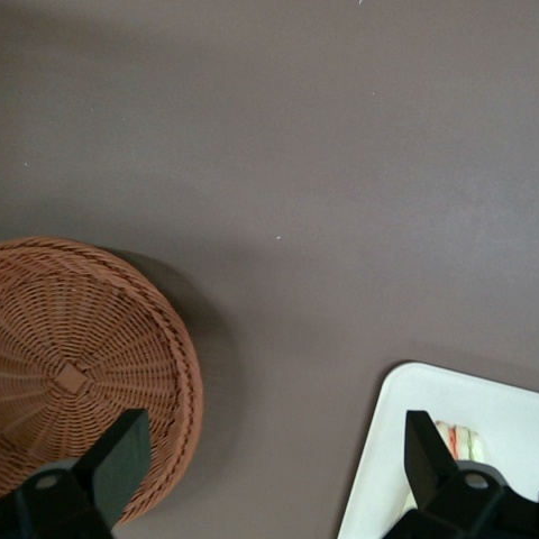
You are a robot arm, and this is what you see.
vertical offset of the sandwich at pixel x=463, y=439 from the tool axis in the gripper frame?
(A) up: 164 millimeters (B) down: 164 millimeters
(B)
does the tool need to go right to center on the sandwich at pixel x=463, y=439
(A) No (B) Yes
(B)
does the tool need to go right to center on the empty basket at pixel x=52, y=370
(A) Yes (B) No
(B)
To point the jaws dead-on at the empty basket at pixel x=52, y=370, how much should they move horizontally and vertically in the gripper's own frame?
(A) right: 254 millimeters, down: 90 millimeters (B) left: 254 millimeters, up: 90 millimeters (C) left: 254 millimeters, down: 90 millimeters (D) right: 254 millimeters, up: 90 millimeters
(C)
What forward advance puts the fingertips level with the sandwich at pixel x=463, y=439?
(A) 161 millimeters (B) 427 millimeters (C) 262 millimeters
(C)
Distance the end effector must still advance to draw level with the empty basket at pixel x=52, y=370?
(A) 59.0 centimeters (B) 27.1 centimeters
(B)
